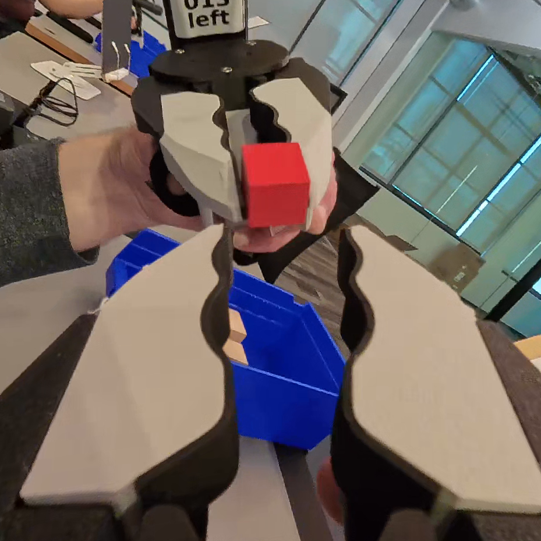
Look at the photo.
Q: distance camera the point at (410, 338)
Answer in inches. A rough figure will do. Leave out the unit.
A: 3
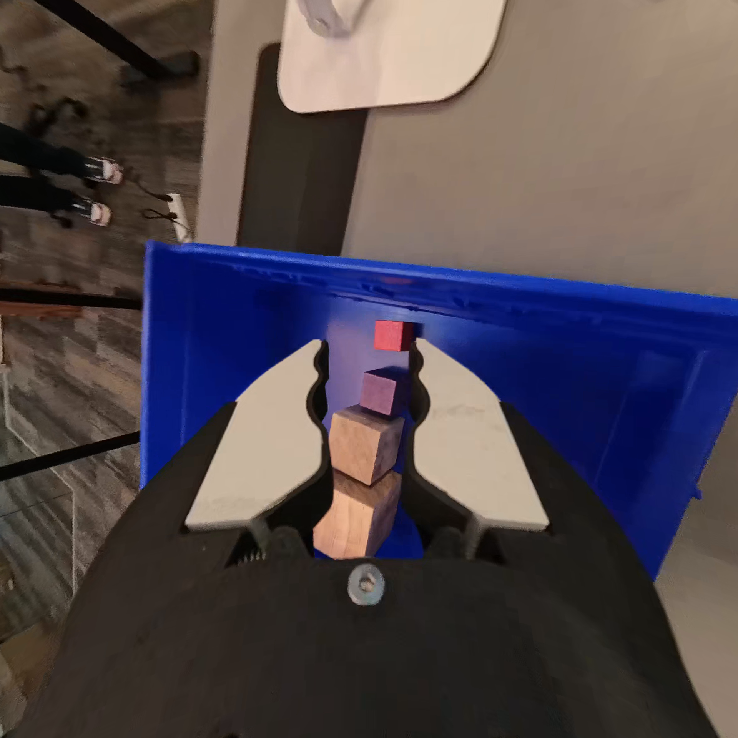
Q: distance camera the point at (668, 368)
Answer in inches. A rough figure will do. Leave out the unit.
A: 6
